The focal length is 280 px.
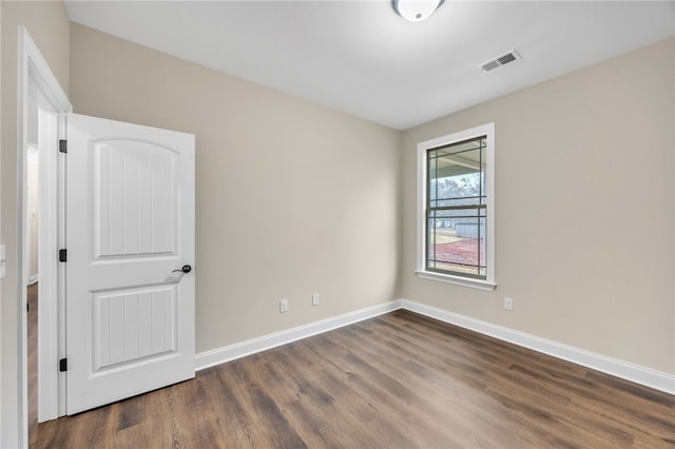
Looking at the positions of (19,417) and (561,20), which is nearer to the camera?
(19,417)

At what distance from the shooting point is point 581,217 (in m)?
2.52

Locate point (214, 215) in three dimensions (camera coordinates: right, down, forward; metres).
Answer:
(-1.10, -0.08, 2.50)

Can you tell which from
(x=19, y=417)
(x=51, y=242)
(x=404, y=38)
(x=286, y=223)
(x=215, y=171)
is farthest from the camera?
(x=286, y=223)

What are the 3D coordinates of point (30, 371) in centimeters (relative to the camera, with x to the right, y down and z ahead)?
(-252, 120, 228)

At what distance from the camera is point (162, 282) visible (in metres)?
2.12

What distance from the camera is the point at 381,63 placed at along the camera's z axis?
7.99 ft

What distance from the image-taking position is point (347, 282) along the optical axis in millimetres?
3518

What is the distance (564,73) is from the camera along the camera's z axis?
256 centimetres

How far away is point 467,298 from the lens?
10.9 feet

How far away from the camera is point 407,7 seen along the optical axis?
5.71ft

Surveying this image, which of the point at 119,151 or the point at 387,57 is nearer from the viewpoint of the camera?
the point at 119,151

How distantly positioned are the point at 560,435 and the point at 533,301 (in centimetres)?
140

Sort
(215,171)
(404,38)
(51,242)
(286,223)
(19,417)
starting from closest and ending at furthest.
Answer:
(19,417) < (51,242) < (404,38) < (215,171) < (286,223)

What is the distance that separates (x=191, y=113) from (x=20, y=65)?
4.02 ft

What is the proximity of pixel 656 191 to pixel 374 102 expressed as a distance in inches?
101

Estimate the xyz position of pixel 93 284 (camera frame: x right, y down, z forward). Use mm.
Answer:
(-1639, 400, 1868)

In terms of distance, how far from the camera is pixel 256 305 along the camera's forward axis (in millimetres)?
2750

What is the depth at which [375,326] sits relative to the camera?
3.41 metres

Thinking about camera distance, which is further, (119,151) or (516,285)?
(516,285)

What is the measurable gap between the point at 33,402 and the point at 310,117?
10.8 feet

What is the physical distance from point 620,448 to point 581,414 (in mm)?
266

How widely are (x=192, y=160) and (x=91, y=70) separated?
2.91 ft
